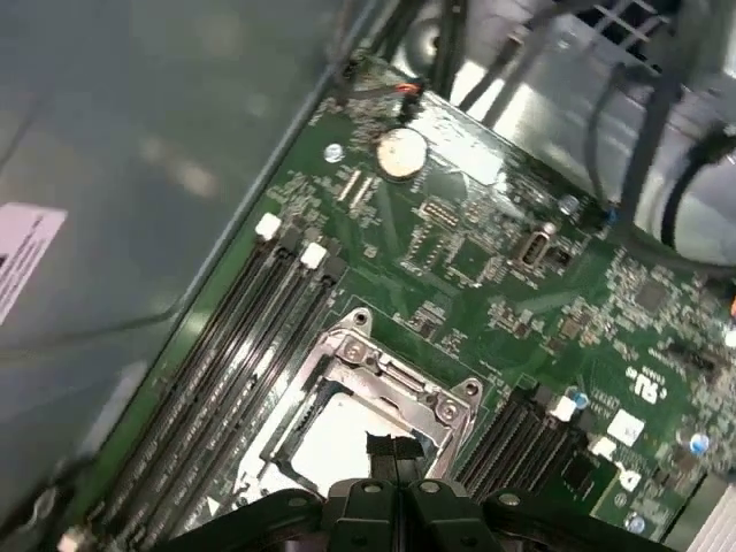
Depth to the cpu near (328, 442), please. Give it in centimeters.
19 centimeters.

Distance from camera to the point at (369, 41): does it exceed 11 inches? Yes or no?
No.

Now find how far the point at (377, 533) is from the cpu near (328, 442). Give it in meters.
0.10 meters.

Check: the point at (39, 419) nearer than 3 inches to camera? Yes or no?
No.

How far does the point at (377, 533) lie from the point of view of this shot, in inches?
3 inches.

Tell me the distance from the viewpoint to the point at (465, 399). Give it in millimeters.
194 millimeters.

